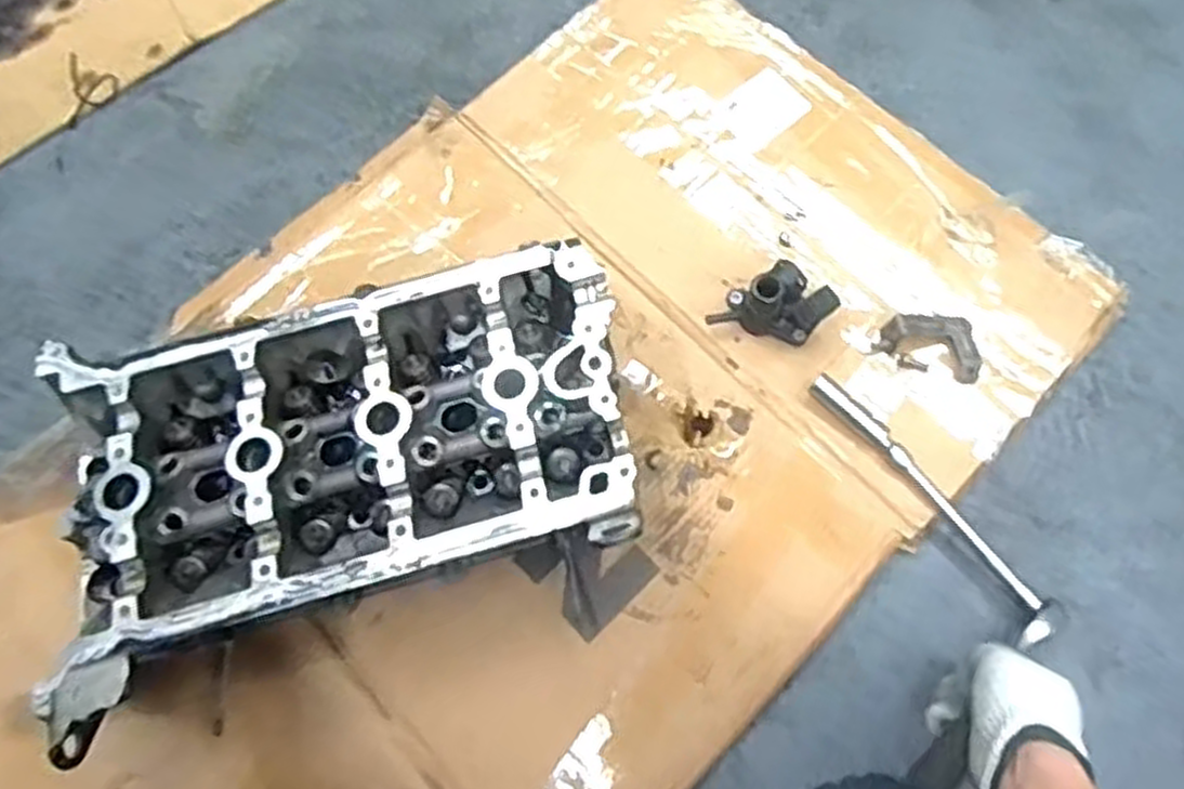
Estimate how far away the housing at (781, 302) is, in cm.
73.2
